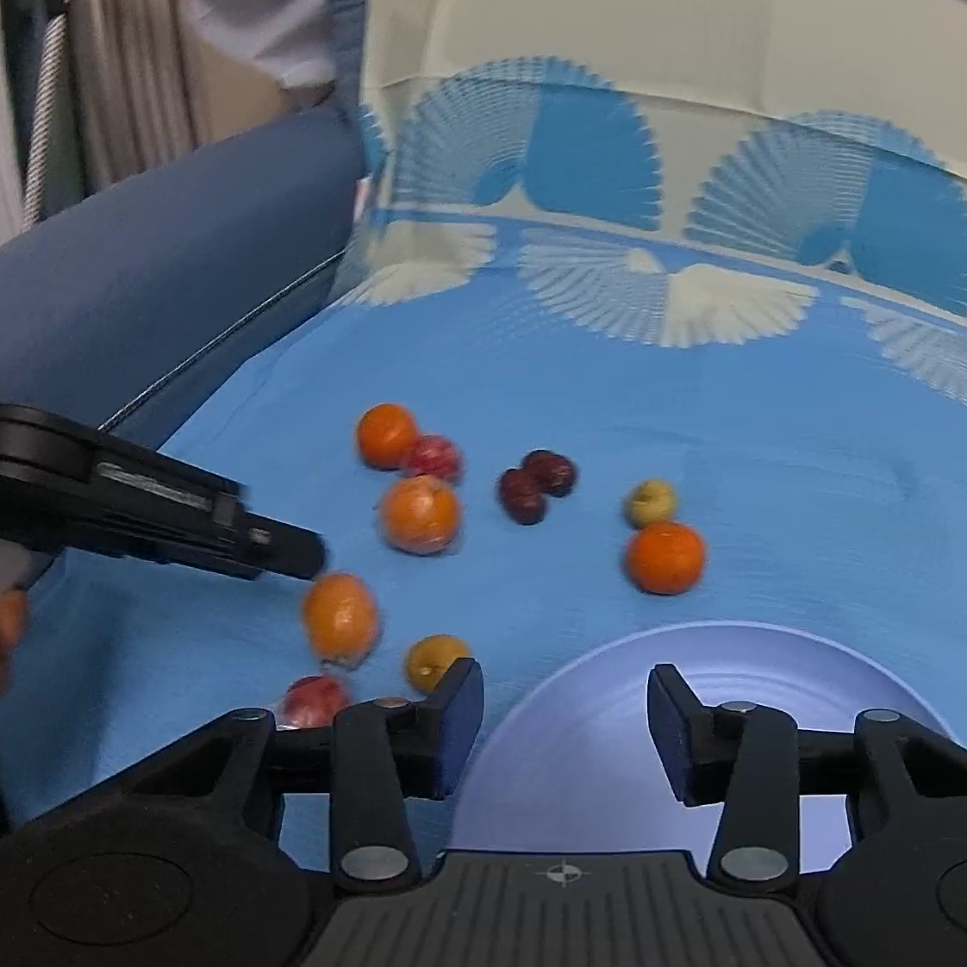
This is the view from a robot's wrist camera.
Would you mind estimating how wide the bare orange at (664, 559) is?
3.9 centimetres wide.
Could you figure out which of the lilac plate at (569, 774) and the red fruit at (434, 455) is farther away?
The red fruit.
